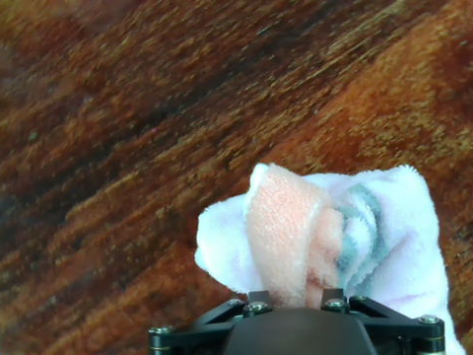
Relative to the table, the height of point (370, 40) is 0.0 centimeters.
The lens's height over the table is 29.3 centimeters.
